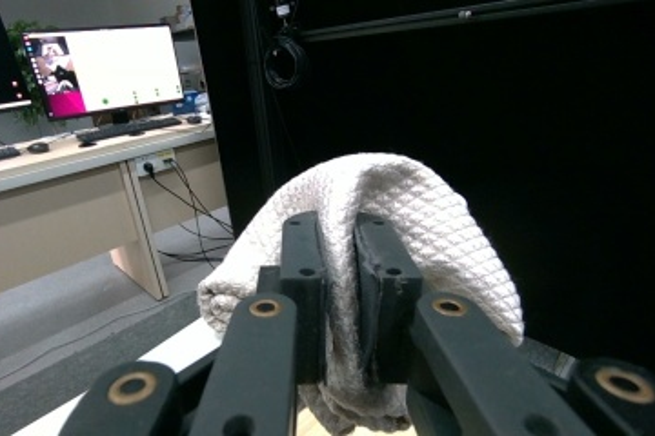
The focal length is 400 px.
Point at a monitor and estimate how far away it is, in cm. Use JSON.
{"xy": [104, 68], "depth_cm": 172.6}
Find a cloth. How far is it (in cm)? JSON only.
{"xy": [381, 184], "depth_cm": 11.0}
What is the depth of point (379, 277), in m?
0.076
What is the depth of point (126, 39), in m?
1.733
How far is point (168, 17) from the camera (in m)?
5.512
